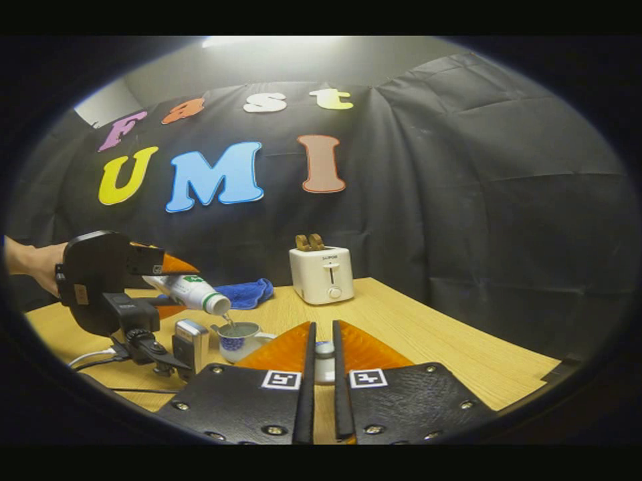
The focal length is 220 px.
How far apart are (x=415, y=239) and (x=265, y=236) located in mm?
486

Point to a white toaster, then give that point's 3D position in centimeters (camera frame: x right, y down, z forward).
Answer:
(322, 273), at (0.4, 8.4, 46.9)

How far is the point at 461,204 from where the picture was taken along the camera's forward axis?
494 millimetres

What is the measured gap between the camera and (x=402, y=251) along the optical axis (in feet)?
2.164

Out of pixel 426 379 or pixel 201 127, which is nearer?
pixel 426 379

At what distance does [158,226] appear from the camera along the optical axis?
0.599 metres

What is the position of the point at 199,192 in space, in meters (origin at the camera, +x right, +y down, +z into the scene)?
(-0.413, -0.190, 0.626)

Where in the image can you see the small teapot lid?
[322,353]

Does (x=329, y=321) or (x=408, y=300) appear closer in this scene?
(x=329, y=321)

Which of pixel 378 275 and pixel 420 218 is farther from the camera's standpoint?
pixel 378 275

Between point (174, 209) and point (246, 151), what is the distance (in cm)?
34.5

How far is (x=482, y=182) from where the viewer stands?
43.3 cm

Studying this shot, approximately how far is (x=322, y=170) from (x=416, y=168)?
326mm

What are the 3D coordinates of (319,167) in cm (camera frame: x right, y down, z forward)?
(-0.4, -29.7, 71.7)

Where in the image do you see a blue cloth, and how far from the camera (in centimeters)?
[245, 292], 53.2 centimeters

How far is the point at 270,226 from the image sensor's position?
68.1cm

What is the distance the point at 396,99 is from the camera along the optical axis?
2.256 feet

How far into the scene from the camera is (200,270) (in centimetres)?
64.2

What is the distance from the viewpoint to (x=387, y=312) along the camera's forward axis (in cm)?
38.4

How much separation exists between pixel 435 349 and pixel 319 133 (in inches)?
32.87
